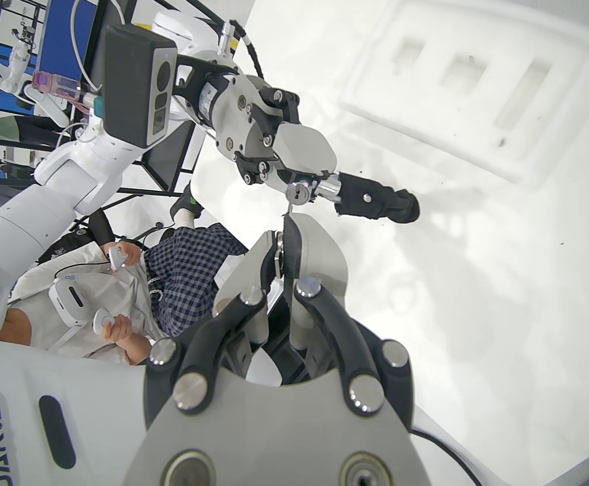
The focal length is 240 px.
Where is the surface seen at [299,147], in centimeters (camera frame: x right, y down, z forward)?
(0.3, -7.1, 16.7)

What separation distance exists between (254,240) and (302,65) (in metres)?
0.412

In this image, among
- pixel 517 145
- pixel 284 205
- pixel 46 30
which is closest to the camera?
pixel 517 145

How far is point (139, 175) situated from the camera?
2060 mm

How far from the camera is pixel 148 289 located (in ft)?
2.705

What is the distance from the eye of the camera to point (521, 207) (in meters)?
0.318

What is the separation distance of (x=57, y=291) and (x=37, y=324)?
10.3cm

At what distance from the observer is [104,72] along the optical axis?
0.122 m

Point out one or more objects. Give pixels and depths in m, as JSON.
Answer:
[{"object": "keyhole", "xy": [296, 193], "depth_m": 0.170}]

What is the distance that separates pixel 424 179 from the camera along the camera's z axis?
0.382 meters

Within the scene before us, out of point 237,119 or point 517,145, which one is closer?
point 237,119

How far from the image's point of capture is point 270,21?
497 millimetres

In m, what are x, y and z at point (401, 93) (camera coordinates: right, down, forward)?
(0.172, -0.242, 0.355)

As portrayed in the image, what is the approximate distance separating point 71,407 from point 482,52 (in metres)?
0.649

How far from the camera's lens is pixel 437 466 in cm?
96.1

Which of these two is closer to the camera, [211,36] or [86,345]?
[211,36]

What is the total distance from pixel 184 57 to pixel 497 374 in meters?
0.573

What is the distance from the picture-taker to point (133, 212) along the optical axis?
2.134 m
